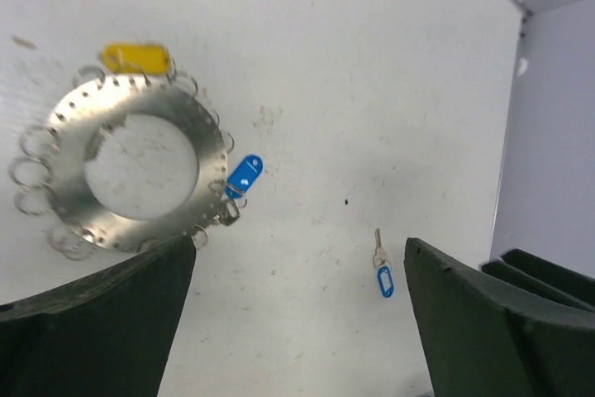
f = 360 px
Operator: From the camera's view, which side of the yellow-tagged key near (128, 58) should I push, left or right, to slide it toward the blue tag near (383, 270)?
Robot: Left
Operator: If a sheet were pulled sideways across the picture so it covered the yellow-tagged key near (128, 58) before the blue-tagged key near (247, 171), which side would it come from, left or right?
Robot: Left
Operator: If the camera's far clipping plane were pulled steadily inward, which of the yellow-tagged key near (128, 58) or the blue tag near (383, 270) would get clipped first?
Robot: The blue tag
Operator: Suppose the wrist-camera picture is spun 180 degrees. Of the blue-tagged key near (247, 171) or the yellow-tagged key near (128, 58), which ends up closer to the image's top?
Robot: The blue-tagged key
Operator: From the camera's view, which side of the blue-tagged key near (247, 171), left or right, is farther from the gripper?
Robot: Left
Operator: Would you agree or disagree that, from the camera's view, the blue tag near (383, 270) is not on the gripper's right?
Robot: Disagree
